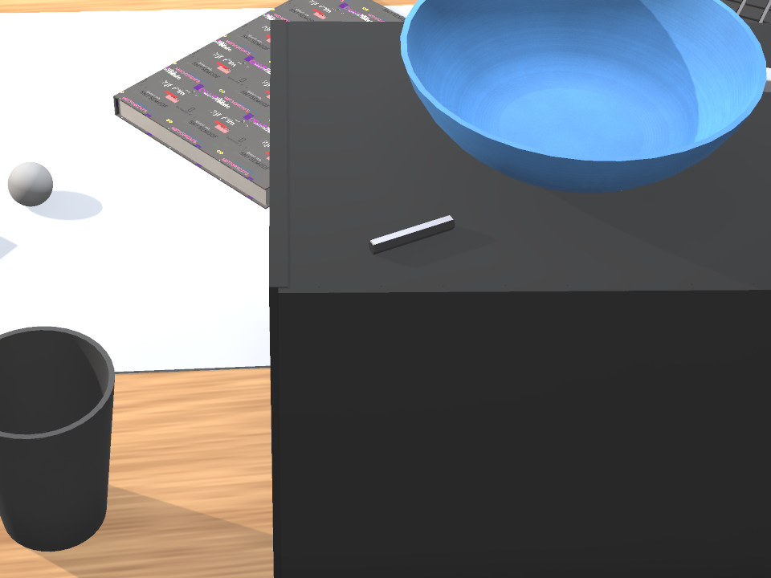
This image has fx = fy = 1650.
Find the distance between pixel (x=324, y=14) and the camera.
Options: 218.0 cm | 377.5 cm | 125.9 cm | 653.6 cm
125.9 cm
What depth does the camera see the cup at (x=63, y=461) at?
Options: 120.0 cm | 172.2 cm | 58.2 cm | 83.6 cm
83.6 cm
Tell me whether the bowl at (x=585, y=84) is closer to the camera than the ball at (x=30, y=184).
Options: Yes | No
Yes
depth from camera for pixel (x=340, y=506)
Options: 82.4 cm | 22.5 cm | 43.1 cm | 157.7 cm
82.4 cm
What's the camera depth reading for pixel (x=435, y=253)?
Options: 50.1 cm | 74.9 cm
74.9 cm
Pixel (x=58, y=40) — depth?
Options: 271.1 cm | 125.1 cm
125.1 cm
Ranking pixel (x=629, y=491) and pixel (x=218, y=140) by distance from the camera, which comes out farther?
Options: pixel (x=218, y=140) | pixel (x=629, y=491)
pixel (x=218, y=140)
